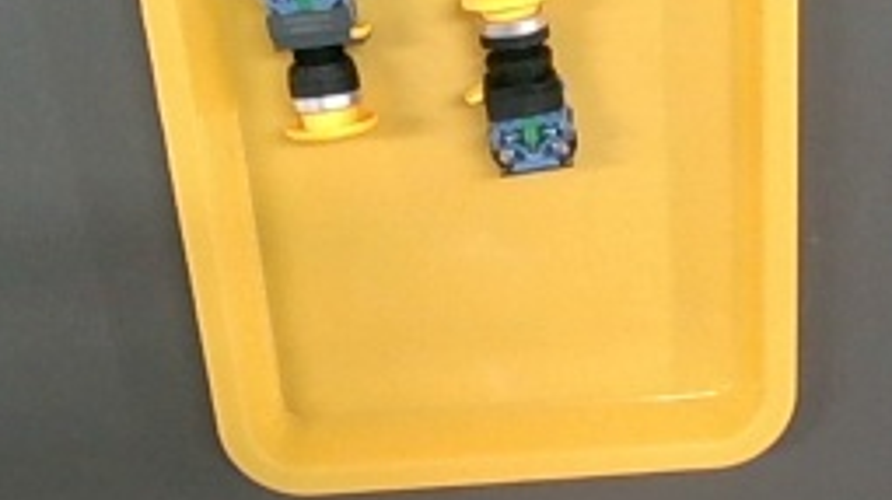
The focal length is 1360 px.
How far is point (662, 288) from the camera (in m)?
0.63
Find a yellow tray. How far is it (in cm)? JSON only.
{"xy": [498, 452], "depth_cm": 63.7}
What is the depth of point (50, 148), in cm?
59.2
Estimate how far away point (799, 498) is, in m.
0.68
